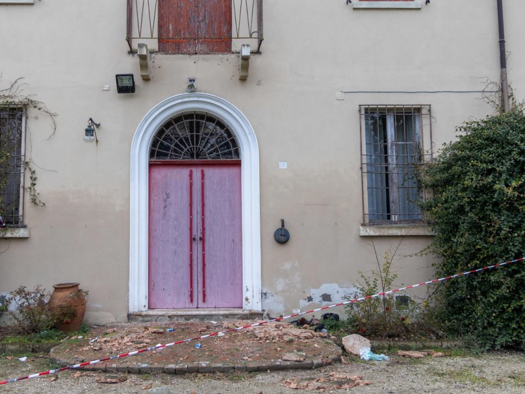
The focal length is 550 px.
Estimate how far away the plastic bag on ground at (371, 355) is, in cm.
623.4
